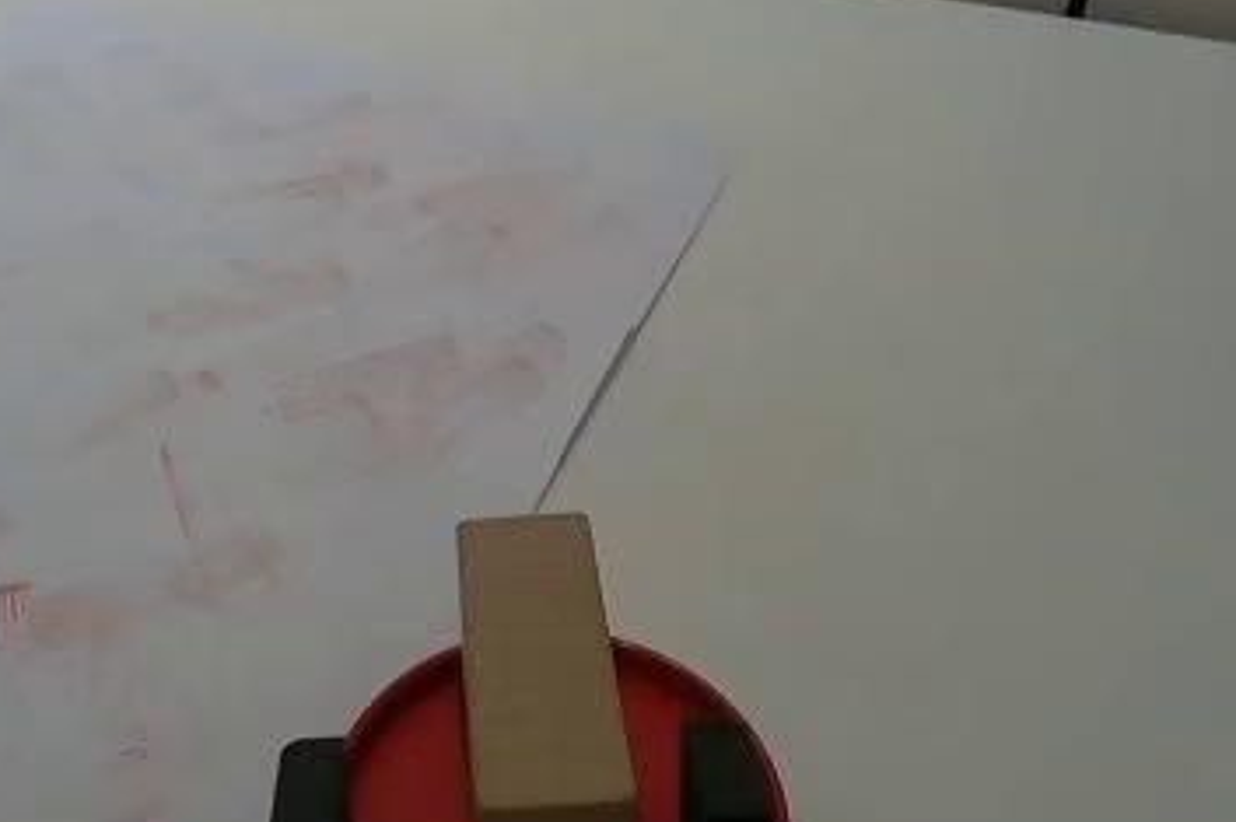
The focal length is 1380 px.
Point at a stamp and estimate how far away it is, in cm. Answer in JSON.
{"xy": [547, 704], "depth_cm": 16.9}
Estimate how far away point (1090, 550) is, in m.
0.24
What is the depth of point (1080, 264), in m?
0.30
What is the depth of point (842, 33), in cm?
36.9
